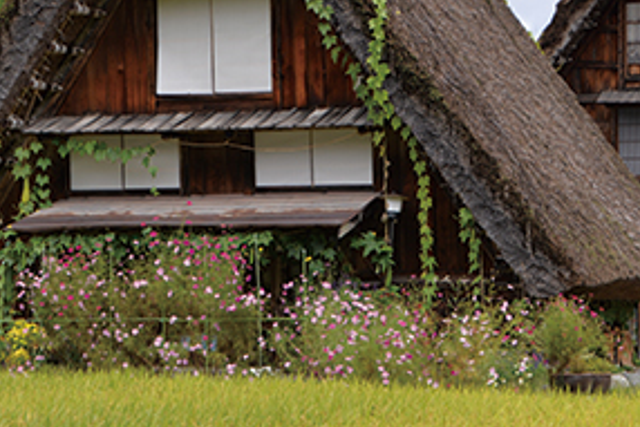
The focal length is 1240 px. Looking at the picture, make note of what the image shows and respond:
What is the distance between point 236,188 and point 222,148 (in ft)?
1.47

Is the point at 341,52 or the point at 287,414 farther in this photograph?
the point at 341,52

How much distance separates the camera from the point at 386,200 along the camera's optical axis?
1189cm

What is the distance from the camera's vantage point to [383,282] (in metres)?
12.1

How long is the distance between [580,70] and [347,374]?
41.3 ft

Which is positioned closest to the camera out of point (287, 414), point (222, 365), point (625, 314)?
point (287, 414)

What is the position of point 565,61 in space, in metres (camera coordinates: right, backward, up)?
(4.25, -21.57, 2.65)

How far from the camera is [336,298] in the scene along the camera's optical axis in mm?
11011

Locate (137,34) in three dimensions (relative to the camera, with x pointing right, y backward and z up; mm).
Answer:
(-1936, -12986, 1899)

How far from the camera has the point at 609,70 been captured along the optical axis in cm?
2159

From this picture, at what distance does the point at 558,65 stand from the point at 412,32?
10320 millimetres

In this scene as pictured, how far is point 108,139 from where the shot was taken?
13020 mm

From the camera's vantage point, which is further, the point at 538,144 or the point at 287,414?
the point at 538,144

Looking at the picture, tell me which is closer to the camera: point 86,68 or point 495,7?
point 86,68

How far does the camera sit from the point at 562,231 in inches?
432

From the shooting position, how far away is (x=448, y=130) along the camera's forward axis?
10.8 meters

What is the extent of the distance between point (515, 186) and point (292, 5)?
10.6ft

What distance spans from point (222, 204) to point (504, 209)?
2.98 meters

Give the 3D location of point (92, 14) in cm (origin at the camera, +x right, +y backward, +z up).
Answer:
(-239, -1283, 209)

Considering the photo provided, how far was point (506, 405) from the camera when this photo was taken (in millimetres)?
9076

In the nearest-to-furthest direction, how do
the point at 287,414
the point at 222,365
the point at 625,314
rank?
the point at 287,414
the point at 222,365
the point at 625,314

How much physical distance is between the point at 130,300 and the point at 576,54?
41.3ft

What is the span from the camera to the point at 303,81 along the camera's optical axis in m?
12.4
